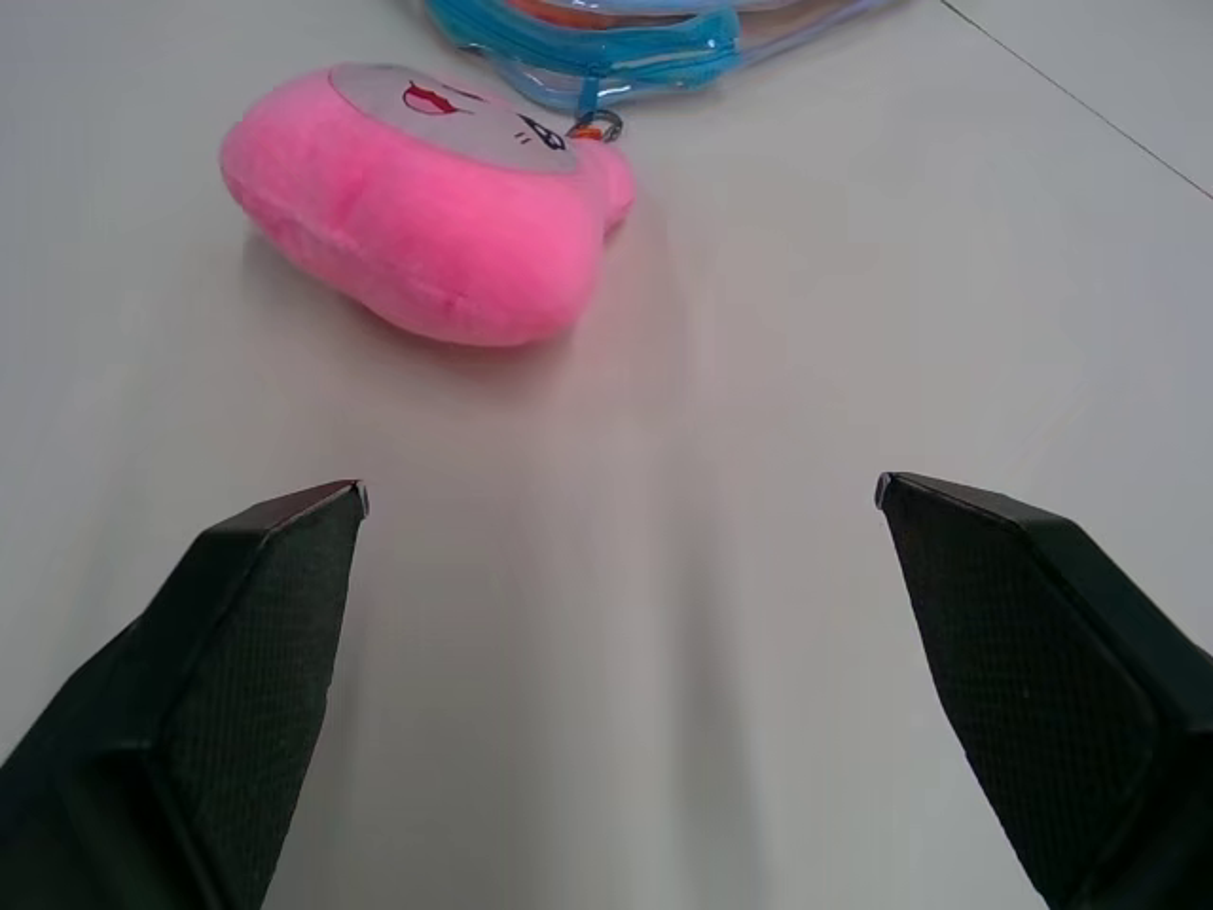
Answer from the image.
* **the plush grip opening:** 2.4 inches
* **length estimate for the plush:** 3.5 inches
* **the plush observed depth:** 6.4 inches
